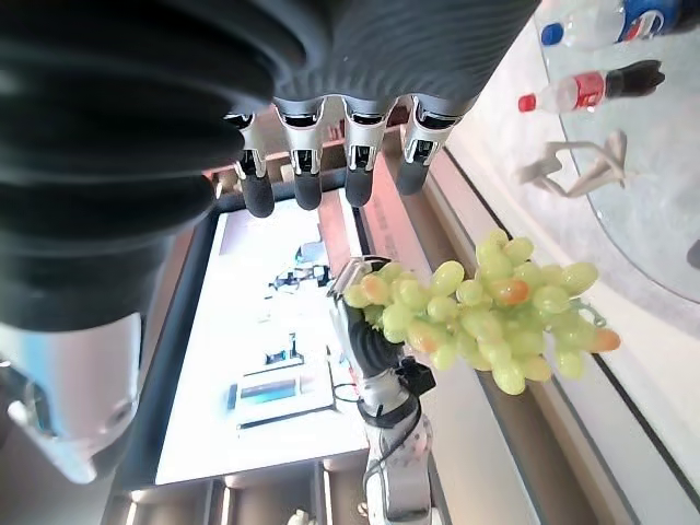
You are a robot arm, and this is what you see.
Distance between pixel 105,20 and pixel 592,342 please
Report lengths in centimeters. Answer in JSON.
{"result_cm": 25.9}

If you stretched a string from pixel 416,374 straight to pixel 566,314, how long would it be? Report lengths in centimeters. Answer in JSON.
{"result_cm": 17.4}

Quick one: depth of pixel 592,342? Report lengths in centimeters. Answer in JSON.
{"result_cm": 21.1}

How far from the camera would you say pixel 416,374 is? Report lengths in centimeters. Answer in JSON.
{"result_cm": 36.2}

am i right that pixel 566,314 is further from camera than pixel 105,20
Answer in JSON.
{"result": true}

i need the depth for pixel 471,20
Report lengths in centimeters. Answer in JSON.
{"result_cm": 7.0}

